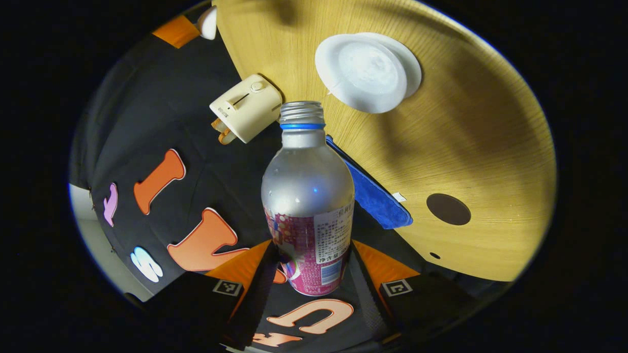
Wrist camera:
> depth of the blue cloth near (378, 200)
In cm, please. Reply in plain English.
About 40.6 cm.
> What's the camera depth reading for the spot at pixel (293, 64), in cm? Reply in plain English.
About 23.4 cm from the camera.
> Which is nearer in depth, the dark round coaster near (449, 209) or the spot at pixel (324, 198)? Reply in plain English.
The spot at pixel (324, 198) is the nearer one.
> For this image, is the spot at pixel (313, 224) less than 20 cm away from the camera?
Yes
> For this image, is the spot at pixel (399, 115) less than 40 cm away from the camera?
Yes
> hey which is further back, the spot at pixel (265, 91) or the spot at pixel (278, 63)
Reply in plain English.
My answer is the spot at pixel (265, 91).
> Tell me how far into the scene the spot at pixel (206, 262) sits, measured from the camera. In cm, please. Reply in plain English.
About 37.6 cm from the camera.
